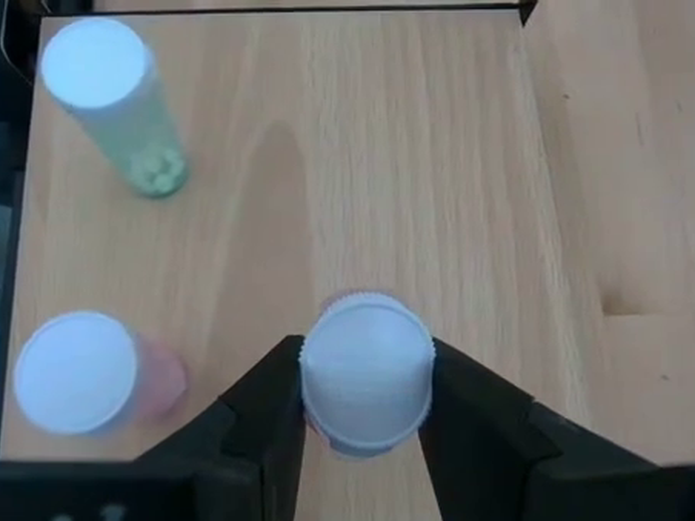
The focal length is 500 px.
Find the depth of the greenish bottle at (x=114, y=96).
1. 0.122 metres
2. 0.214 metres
1
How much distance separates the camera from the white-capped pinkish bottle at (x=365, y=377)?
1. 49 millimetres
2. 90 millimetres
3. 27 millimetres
2
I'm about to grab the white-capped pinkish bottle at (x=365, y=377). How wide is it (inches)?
1.0 inches
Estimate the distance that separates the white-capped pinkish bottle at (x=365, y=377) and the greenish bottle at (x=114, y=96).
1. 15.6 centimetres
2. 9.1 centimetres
2
